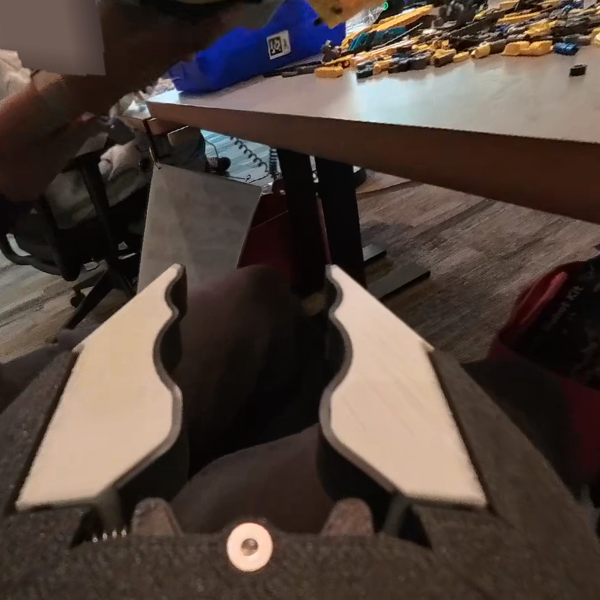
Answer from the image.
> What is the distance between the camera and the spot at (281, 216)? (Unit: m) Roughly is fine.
Somewhere near 1.22 metres.
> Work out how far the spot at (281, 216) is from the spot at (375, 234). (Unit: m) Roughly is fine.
Somewhere around 0.56 metres.
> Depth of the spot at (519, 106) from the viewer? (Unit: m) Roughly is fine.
0.21 metres from the camera.
